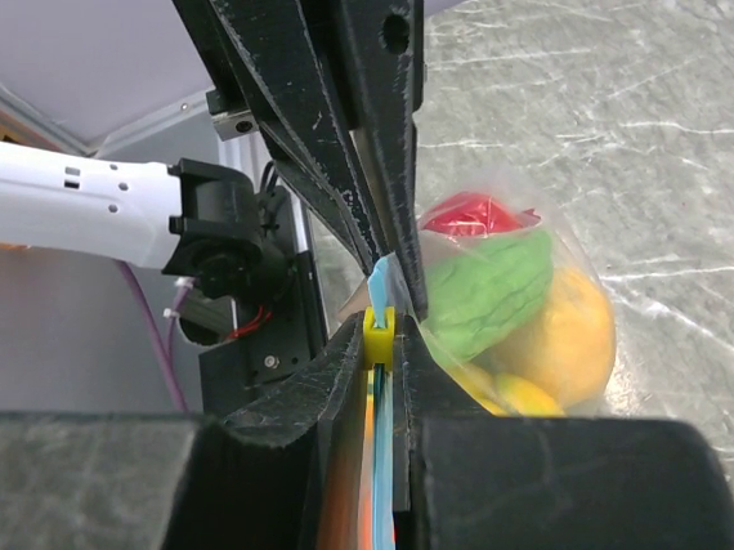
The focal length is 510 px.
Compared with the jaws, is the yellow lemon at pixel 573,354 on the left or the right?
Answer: Right
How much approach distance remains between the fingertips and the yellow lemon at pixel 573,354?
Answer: 54 millimeters
